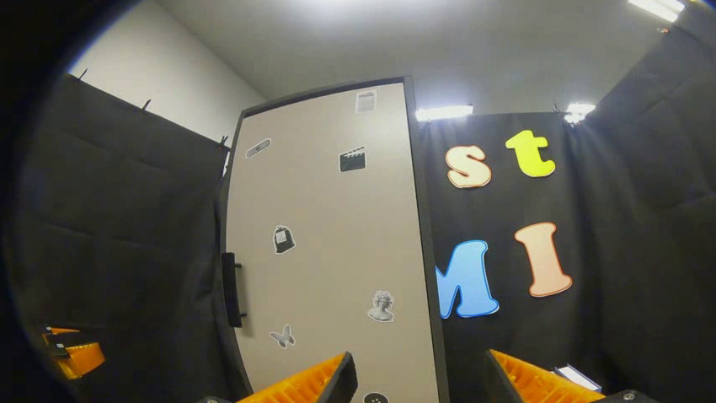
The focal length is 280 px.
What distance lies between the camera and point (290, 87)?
247.5cm

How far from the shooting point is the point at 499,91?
7.500 ft

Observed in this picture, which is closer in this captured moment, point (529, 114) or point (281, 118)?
point (281, 118)

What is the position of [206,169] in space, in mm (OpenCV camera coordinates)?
(-849, -226, 1328)

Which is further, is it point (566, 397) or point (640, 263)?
point (640, 263)

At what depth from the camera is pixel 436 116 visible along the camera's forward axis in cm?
129.6

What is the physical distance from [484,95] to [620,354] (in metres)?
2.731

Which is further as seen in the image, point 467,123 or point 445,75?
point 445,75

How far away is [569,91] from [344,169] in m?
2.920

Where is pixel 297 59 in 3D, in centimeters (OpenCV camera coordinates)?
(-62.6, -147.7, 213.6)

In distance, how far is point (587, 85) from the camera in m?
1.775

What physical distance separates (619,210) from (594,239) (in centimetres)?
17.2

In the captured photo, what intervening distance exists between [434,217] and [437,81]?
6.526ft

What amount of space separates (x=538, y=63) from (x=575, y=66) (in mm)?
389

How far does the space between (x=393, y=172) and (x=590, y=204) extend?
3.010ft

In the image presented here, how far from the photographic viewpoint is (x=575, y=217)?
79.6 centimetres

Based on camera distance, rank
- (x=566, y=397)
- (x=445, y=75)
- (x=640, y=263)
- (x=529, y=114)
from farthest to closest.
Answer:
(x=445, y=75), (x=529, y=114), (x=640, y=263), (x=566, y=397)

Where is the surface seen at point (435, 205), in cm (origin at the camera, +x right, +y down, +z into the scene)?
(30.2, 1.4, 103.5)

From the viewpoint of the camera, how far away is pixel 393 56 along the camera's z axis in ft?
6.875

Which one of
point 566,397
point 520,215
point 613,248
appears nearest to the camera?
point 566,397

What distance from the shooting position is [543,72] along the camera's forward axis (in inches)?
72.84

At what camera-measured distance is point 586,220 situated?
30.52 inches

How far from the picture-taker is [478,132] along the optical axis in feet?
3.822
